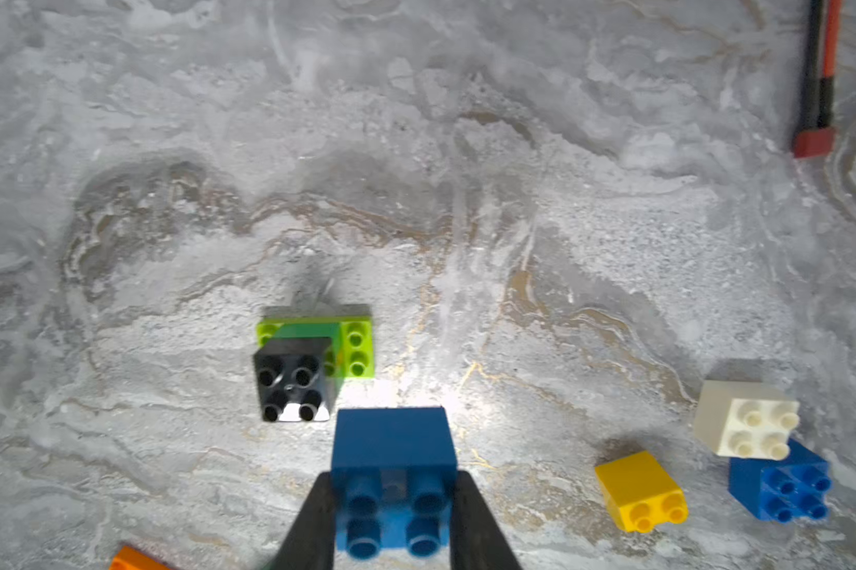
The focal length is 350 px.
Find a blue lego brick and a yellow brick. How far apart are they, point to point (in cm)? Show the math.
Blue lego brick: at (393, 474), depth ≈ 8.6 cm
Yellow brick: at (645, 498), depth ≈ 18.1 cm
Offset across the image ≈ 14.3 cm
Depth offset = 18.1 - 8.6 = 9.5 cm
Straight-line distance = √(offset across the image² + depth offset²) = √(14.3² + 9.5²) = 17.2 cm
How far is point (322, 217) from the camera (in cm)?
18.4
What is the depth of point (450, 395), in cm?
20.4
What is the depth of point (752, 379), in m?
0.192
